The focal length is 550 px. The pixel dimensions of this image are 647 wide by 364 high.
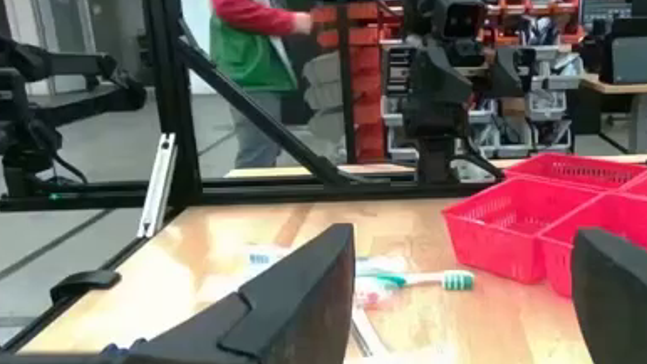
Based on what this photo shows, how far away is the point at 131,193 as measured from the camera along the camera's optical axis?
2.464ft

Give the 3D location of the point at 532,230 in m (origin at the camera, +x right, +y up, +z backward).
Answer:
(0.234, -0.055, -0.582)

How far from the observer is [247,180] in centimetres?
79.7

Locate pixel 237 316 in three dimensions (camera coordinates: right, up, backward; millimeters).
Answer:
(-10, -16, -70)

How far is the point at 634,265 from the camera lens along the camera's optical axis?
78 millimetres

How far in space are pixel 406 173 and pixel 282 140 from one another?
18.0 cm

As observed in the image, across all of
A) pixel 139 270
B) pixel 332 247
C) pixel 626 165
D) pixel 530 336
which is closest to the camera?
pixel 332 247

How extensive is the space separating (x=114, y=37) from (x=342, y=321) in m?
5.221

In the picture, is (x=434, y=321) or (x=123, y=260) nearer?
(x=434, y=321)

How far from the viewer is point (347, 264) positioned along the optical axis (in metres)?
0.094

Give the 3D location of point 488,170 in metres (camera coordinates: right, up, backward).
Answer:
(0.222, 0.016, -0.703)

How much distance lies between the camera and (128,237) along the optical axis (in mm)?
715

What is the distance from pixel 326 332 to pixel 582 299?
0.153 feet

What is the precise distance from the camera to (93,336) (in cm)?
47.2

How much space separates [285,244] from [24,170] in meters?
0.459

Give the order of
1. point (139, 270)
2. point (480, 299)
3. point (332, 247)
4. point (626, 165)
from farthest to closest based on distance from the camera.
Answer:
point (626, 165) > point (139, 270) > point (480, 299) > point (332, 247)

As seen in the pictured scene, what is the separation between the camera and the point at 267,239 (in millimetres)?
616

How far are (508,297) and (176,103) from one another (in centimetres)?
51.0

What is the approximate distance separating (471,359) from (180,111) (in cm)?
53.0

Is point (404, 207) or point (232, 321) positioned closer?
point (232, 321)

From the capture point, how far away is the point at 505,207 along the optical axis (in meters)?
0.621

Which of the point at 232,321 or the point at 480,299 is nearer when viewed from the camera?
the point at 232,321

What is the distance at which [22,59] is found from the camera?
79.3cm
